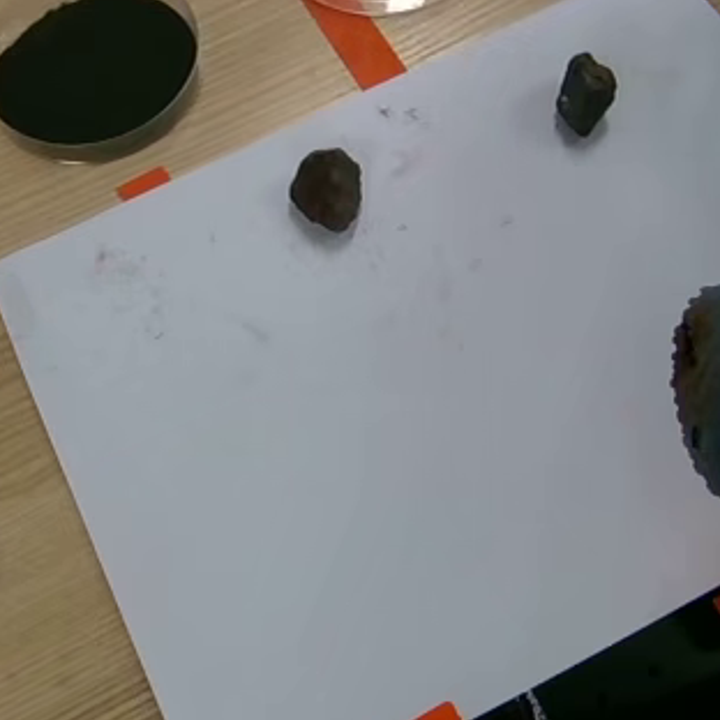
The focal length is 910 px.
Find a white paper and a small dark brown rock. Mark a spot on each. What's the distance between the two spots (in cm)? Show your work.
White paper: at (384, 481), depth ≈ 29.3 cm
Small dark brown rock: at (326, 185), depth ≈ 31.6 cm
Gap across the image ≈ 10.0 cm
Depth gap = 31.6 - 29.3 = 2.3 cm
Straight-line distance = √(gap across the image² + depth gap²) = √(10.0² + 2.3²) = 10.3 cm
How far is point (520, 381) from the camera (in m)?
0.302
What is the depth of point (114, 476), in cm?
30.0
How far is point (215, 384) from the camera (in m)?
0.310
